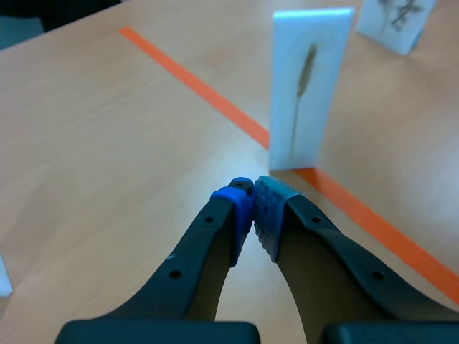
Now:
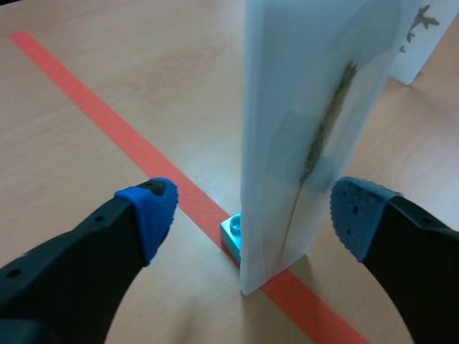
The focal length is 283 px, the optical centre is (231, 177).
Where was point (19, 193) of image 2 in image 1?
[148, 123]
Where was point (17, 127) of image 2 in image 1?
[138, 88]
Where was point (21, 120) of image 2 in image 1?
[140, 83]
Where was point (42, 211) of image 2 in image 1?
[164, 132]
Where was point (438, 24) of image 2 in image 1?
[422, 10]
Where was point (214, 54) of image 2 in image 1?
[261, 37]
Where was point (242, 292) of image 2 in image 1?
[280, 170]
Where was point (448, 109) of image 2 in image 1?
[430, 72]
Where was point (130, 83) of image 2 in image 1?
[204, 59]
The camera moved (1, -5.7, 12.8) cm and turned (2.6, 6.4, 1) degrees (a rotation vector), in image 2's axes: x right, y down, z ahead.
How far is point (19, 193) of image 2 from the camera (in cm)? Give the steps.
Match in image 1: (148, 123)
Lens distortion: small
Corrected for the turn = (148, 123) rotated by (-2.6, -6.4, -1) degrees = (112, 136)
Disparity in x = 112 - 19 = 93 px
Pixels from centre = 112 - 231 = -119 px
Depth = (focal length * move right - pixels from centre * move ahead) / disparity = (283 * 1 - (-119) * 12.8) / 93 = (283 - (-1523.2)) / 93 = 1806.2 / 93 = 19.4 cm
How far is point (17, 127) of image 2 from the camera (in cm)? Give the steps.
Match in image 1: (138, 88)
Lens distortion: small
Corrected for the turn = (138, 88) rotated by (-2.6, -6.4, -1) degrees = (102, 100)
Disparity in x = 102 - 17 = 85 px
Pixels from centre = 102 - 231 = -129 px
Depth = (focal length * move right - pixels from centre * move ahead) / disparity = (283 * 1 - (-129) * 12.8) / 85 = (283 - (-1651.2)) / 85 = 1934.2 / 85 = 22.8 cm
